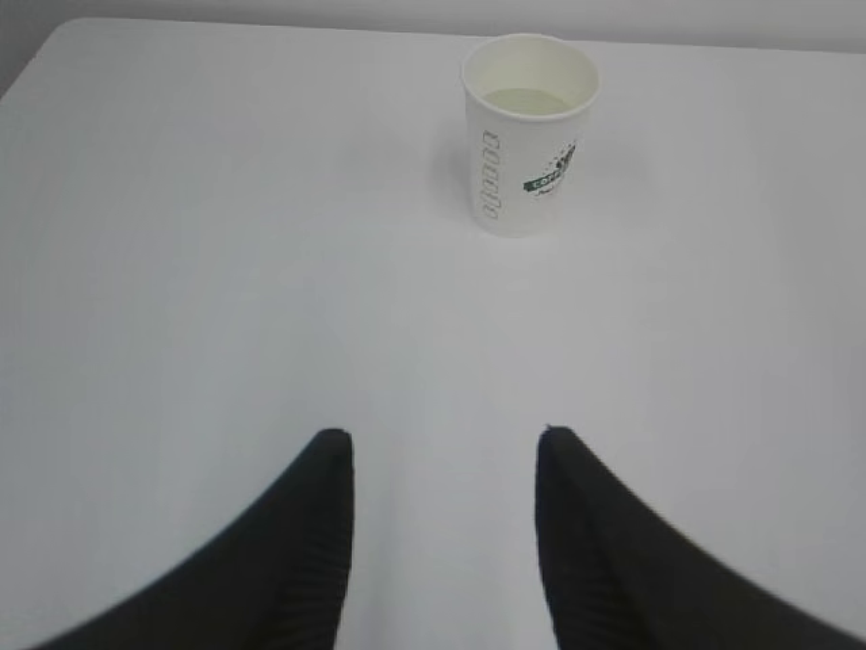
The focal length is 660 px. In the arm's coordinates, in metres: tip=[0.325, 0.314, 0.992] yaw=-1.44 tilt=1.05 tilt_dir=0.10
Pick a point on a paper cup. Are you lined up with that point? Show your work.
Paper cup: at (529, 134)
Going straight down, the gripper lands: below the image
Error right in the image ≈ 0.058 m
Error up in the image ≈ 0.279 m
Image right, in the arm's axes = (cos(yaw), sin(yaw)) = (cos(-1.44), sin(-1.44)) = (0.130, -0.991)
Image up, in the arm's axes = (-sin(yaw), cos(yaw)) = (0.991, 0.130)
Move = error right × image right + error up × image up = 0.058 × (0.130, -0.991) + 0.279 × (0.991, 0.130) = (0.284, -0.021) m
Target = tip + move = (0.325, 0.314) + (0.284, -0.021) = (0.609, 0.293) m
Length of the move = √(0.284² + (-0.021)²) = 0.285 m
Lined up (within 0.02 m)? 0.285 ≥ 0.02, so no
